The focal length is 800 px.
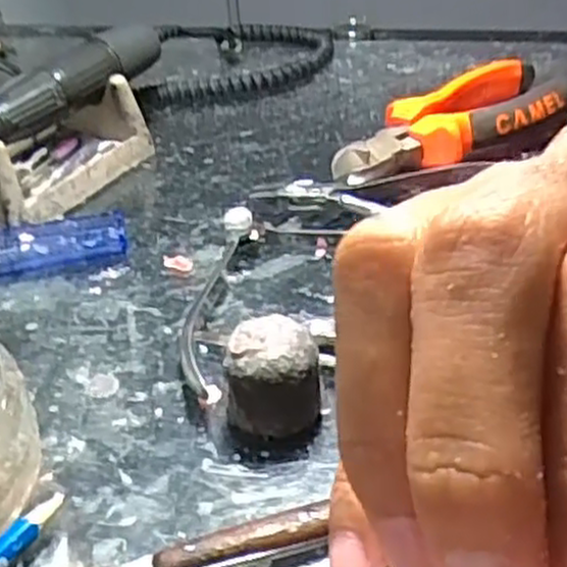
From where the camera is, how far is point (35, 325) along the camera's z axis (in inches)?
12.24

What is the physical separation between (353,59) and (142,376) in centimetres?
30.5

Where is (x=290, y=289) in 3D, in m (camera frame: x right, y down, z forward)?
(0.003, 0.002, 0.322)

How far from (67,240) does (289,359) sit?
13.8 cm

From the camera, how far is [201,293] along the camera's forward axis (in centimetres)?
32.3

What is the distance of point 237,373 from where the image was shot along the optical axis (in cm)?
24.6

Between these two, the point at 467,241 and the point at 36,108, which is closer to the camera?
the point at 467,241

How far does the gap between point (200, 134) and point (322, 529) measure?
0.891 ft

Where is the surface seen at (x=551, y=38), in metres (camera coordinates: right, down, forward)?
(0.175, -0.161, 0.522)

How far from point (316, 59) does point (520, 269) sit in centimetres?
42.4

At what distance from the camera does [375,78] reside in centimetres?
49.1

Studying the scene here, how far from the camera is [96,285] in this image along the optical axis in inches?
13.00

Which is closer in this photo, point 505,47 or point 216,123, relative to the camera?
point 216,123

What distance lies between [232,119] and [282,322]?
0.225m

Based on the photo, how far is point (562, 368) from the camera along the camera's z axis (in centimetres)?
9.1

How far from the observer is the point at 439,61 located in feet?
1.648

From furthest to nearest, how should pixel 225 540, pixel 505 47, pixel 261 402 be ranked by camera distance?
pixel 505 47 → pixel 261 402 → pixel 225 540

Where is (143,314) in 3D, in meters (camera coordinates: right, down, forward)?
(-0.054, 0.012, 0.313)

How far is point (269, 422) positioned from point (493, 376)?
0.560 ft

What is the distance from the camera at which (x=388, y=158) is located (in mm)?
365

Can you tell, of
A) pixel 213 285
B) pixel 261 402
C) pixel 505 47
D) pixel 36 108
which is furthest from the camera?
pixel 505 47

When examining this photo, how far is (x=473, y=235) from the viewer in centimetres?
9.3

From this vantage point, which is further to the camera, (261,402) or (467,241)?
(261,402)
